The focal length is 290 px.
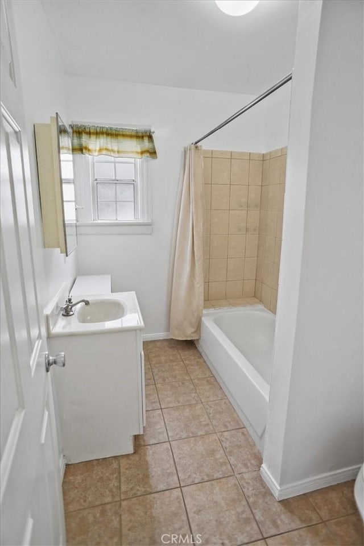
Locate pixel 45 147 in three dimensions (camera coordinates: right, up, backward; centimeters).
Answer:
(-70, 64, -150)

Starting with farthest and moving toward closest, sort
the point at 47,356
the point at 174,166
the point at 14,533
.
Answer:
1. the point at 174,166
2. the point at 47,356
3. the point at 14,533

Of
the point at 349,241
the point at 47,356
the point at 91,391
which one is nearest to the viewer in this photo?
the point at 47,356

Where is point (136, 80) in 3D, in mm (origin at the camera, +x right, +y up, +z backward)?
(-403, 1696, -2584)

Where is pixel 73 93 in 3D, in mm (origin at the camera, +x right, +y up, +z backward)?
(-930, 1541, -2520)

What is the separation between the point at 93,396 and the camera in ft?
5.51

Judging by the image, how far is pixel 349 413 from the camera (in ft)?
4.90

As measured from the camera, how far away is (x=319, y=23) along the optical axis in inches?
41.8

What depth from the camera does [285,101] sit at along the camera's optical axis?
264 cm

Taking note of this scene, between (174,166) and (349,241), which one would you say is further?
(174,166)

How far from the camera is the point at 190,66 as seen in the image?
233 centimetres

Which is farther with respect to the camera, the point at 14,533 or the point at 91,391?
the point at 91,391

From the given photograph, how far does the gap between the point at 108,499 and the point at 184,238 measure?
2.06 m

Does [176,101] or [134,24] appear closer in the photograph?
[134,24]

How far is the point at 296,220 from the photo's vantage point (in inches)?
49.3

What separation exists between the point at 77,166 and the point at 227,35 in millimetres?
1577

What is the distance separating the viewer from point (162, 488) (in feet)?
5.05

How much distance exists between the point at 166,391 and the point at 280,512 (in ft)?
3.63

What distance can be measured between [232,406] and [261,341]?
86 cm

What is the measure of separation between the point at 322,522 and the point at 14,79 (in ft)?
6.80

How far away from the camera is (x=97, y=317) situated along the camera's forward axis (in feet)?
6.88

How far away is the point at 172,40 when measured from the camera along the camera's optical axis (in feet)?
6.53

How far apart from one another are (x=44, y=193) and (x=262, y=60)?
1.93 metres
